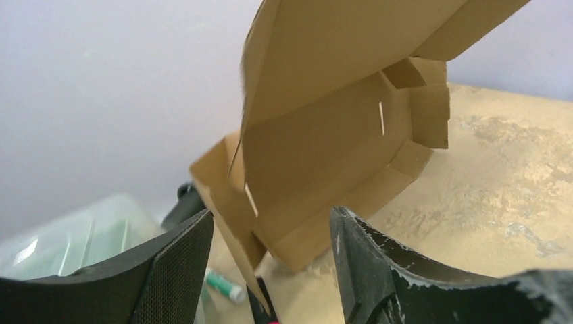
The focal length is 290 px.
Query: how much further forward from the jaw tips to the glue stick located at 223,286
(A) 2.2 inches (B) 1.5 inches (C) 1.0 inches
Result: (A)
Query: From the wrist camera view, is the box located at 342,129 on the gripper's left side?
(A) No (B) Yes
Result: (A)
Query: How much approach distance remains between the fingertips and the box located at 342,129?
(A) 14.1 inches (B) 9.3 inches (C) 21.4 inches (D) 6.1 inches
Result: (B)
Query: Looking down from my wrist, is the glue stick located at 223,286 off to my left?
(A) Yes (B) No
Result: (A)
